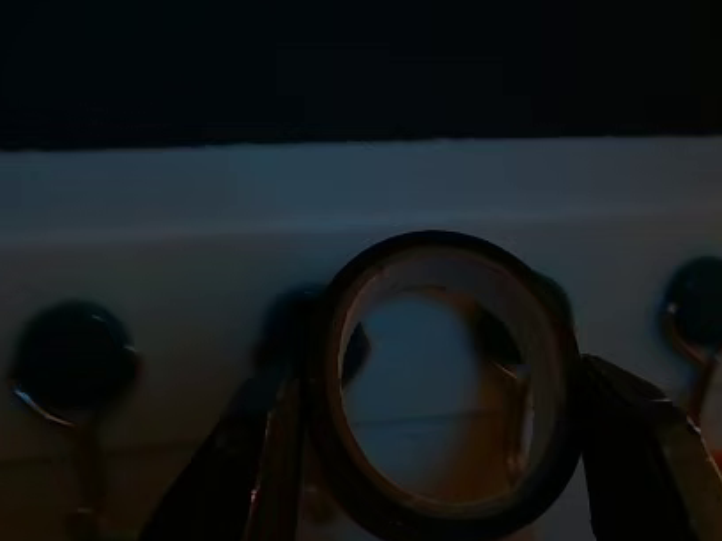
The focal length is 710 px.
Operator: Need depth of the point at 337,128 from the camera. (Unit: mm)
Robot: 150
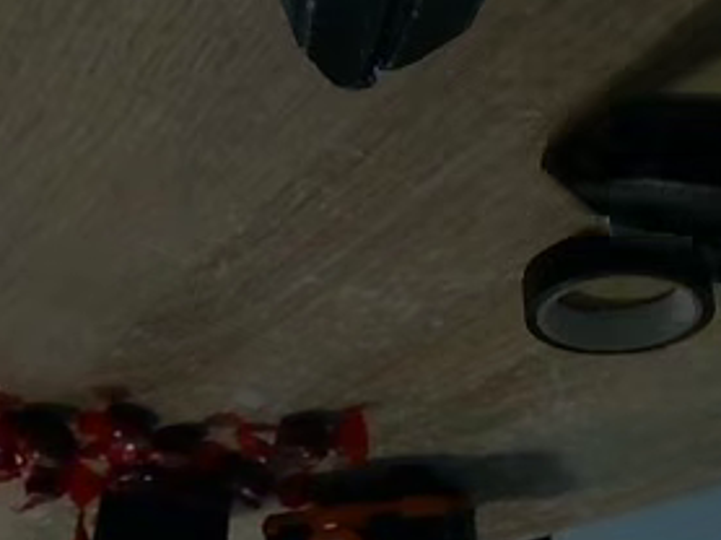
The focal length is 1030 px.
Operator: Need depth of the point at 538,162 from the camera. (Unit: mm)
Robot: 223
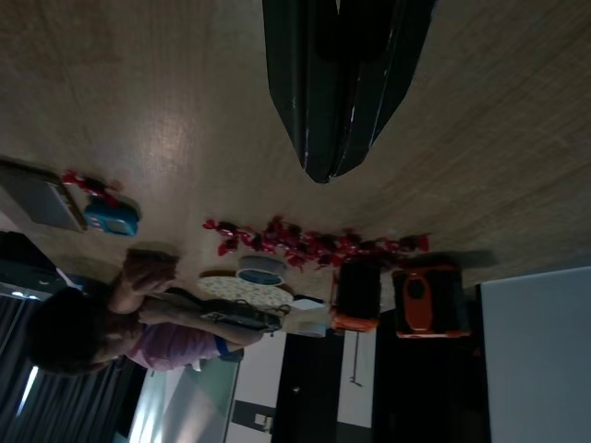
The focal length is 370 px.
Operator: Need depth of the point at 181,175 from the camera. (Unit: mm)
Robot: 359
